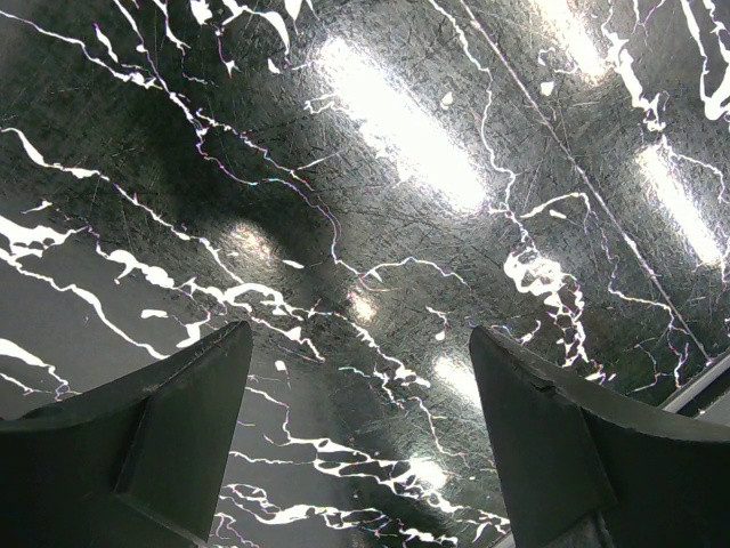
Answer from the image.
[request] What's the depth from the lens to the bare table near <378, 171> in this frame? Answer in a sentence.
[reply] From where the picture was taken, the bare table near <378, 171> is about 0.203 meters away.
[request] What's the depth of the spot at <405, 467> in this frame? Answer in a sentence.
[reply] From where the picture was taken, the spot at <405, 467> is about 0.297 meters away.
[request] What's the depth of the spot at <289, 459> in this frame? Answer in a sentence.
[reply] From where the picture was taken, the spot at <289, 459> is about 0.270 meters away.
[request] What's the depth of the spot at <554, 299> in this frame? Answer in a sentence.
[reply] From where the picture was taken, the spot at <554, 299> is about 0.262 meters away.
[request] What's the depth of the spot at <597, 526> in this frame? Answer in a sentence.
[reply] From where the picture was taken, the spot at <597, 526> is about 0.073 meters away.
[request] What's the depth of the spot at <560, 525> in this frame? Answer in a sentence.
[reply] From where the picture was taken, the spot at <560, 525> is about 0.083 meters away.
